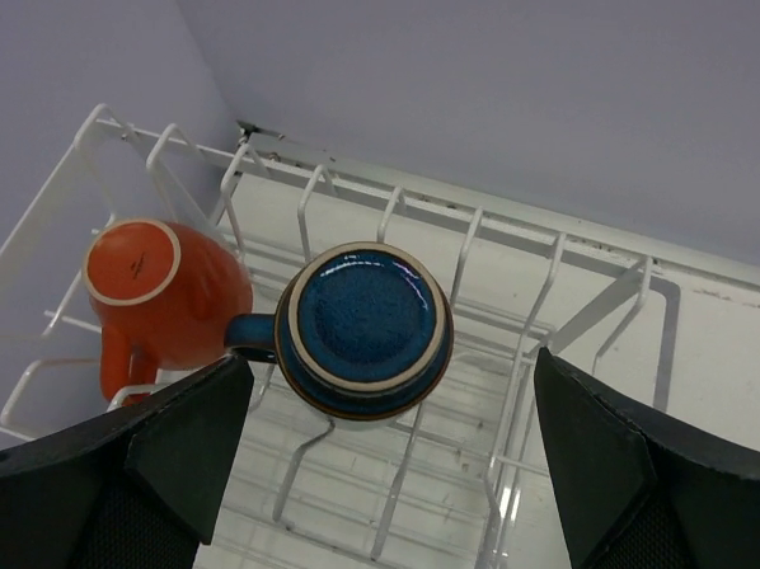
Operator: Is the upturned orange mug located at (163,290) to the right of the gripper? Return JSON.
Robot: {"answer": false}
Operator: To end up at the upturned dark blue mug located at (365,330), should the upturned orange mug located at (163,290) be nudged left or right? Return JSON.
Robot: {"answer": "right"}
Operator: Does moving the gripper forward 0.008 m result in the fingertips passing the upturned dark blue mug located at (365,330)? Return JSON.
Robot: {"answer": false}
